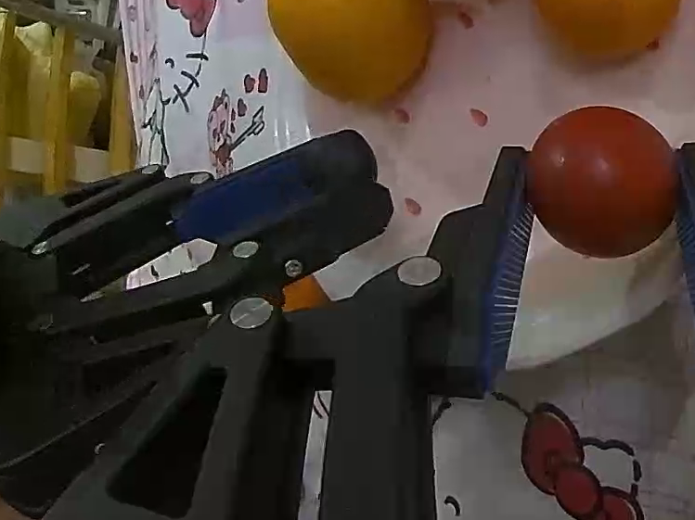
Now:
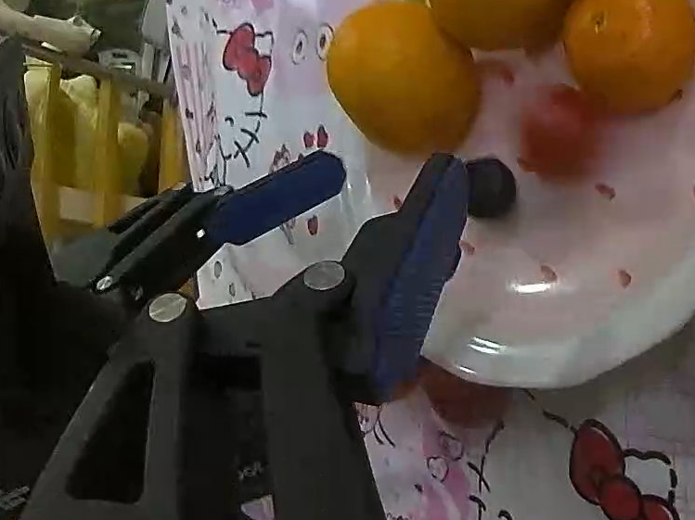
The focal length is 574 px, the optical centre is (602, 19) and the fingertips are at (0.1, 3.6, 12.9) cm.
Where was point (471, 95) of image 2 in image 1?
[424, 38]
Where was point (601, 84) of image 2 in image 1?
[570, 27]
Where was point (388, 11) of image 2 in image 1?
out of view
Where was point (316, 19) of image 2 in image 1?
out of view
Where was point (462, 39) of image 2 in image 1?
out of view
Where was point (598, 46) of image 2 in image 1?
out of view
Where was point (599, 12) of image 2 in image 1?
out of view
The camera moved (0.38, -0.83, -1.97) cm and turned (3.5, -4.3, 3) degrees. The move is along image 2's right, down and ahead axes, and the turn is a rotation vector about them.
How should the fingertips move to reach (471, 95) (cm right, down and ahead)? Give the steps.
Same point in image 1: (424, 38)
Lens distortion: too large to triangulate
Estimated depth ≈ 21.4 cm
Right of the camera = (x − centre x) × depth ÷ focal length = (471 − 602) × 21.4 ÷ 574 = -4.9 cm
Down from the camera = (y − centre y) × depth ÷ focal length = (95 − 19) × 21.4 ÷ 574 = 2.8 cm
Offset = (right, down, depth) − fingertips = (-4.9, 2.8, 21.4) − (0.1, 3.6, 12.9) = (-5.0, -0.8, 8.5) cm
Between the fingers? no
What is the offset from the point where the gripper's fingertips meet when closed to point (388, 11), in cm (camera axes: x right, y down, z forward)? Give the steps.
Same point in image 1: out of view, so can't triangulate
Estimated depth ≈ 20.3 cm
Right of the camera ≈ -7.9 cm
Down from the camera ≈ -0.3 cm
Offset = (right, down, depth) − fingertips = (-7.9, -0.3, 20.3) − (0.1, 3.6, 12.9) = (-8.0, -3.9, 7.4) cm
Between the fingers? no
